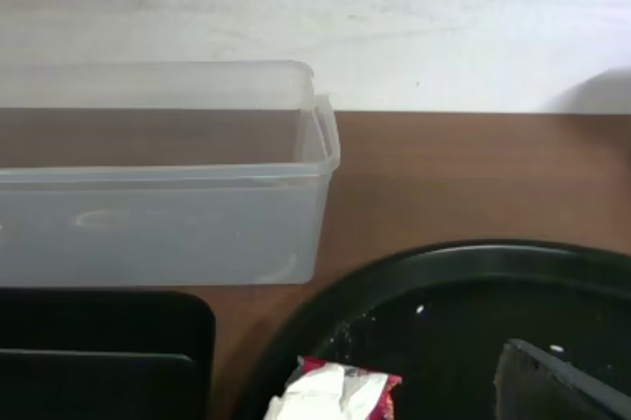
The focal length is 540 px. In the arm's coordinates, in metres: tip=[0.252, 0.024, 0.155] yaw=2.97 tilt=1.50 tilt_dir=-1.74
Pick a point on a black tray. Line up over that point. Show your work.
Black tray: at (87, 357)
Going straight down, the gripper lands: below the image
Offset right in the image ≈ -0.089 m
Offset up in the image ≈ 0.150 m
Image right, in the arm's axes = (cos(yaw), sin(yaw)) = (cos(2.97), sin(2.97)) = (-0.985, 0.171)
Image up, in the arm's axes = (-sin(yaw), cos(yaw)) = (-0.171, -0.985)
Move = offset right × image right + offset up × image up = -0.089 × (-0.985, 0.171) + 0.150 × (-0.171, -0.985) = (0.062, -0.163) m
Goal = tip + move = (0.252, 0.024) + (0.062, -0.163) = (0.314, -0.139) m
Distance to move = √(0.062² + (-0.163)²) = 0.174 m
Lined up to begin with (within 0.02 m)? 0.174 ≥ 0.02, so no
